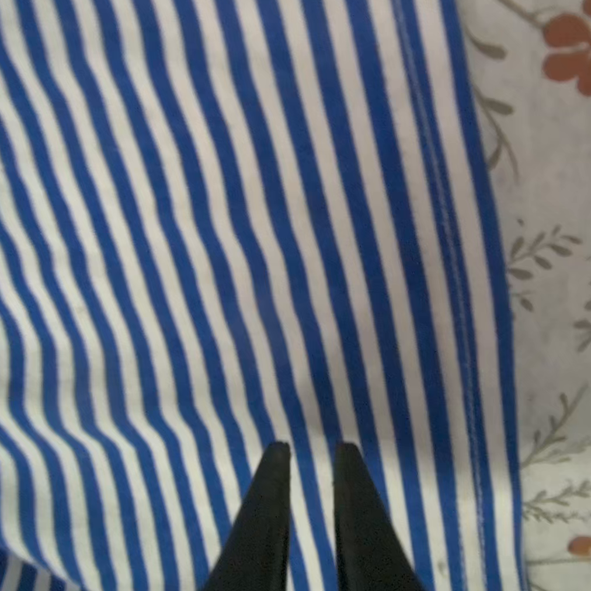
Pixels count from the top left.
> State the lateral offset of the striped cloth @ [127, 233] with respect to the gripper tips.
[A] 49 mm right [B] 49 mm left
B
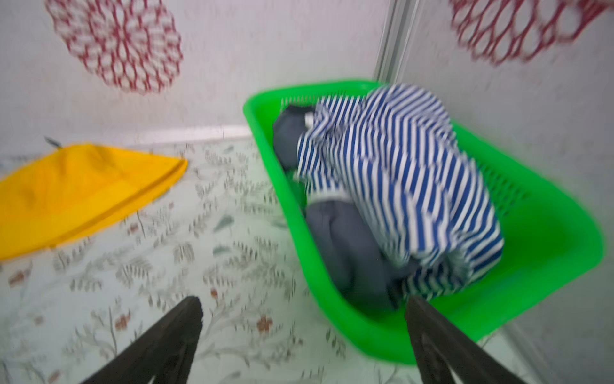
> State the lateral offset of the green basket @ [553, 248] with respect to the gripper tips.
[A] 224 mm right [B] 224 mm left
A
